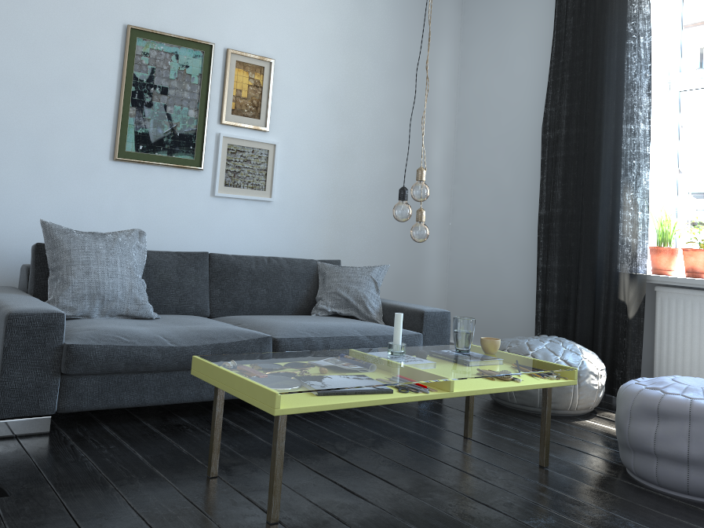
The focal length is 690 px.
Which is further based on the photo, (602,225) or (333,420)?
(602,225)

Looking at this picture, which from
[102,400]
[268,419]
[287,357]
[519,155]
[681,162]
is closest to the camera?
[102,400]

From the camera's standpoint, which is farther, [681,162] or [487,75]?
[487,75]

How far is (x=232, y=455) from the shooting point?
275 cm

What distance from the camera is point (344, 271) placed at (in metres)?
4.33

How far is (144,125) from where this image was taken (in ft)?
13.4

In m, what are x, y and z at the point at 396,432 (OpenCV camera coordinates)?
(0.20, 0.75, 3.25)

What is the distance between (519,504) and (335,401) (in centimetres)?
79

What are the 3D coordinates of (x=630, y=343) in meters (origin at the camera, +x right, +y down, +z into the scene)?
(1.64, 0.46, 4.15)

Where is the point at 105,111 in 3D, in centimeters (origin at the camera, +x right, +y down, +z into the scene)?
(-144, -89, 396)

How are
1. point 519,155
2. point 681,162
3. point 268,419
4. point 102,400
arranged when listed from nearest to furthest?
point 102,400
point 268,419
point 681,162
point 519,155

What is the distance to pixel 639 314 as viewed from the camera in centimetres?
415

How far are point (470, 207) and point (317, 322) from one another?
7.06ft

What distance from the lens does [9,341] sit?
272cm

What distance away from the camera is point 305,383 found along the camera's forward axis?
30.4ft

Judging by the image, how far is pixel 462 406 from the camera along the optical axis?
151 inches

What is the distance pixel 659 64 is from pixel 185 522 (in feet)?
13.5

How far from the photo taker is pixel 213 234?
14.5 feet

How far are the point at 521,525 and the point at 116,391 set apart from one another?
5.54 feet

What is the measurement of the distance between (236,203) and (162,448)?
2.04 metres

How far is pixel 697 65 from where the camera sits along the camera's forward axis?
14.7 ft

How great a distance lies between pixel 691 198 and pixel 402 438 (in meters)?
2.70
